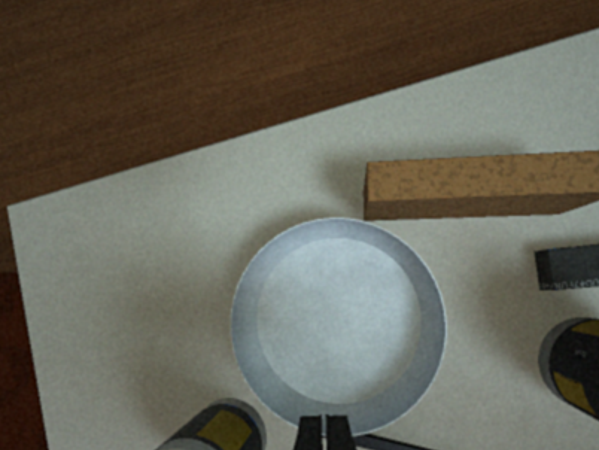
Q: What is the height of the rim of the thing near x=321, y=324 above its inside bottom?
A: 3.8 centimeters
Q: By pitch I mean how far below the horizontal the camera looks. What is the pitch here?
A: 78 deg
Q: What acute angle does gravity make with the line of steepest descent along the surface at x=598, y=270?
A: 90 deg
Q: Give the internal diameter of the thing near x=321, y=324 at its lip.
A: 14.7 centimeters
